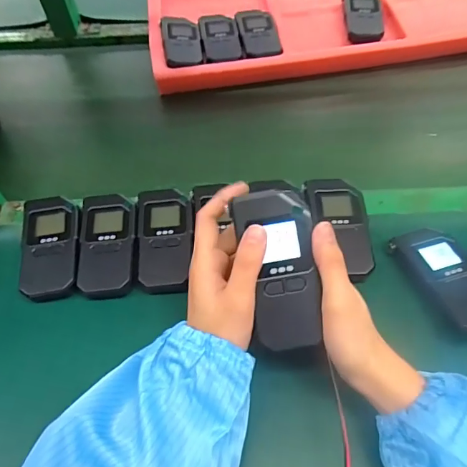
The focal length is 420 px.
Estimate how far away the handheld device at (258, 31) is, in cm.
64.0
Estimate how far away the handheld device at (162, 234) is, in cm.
43.8
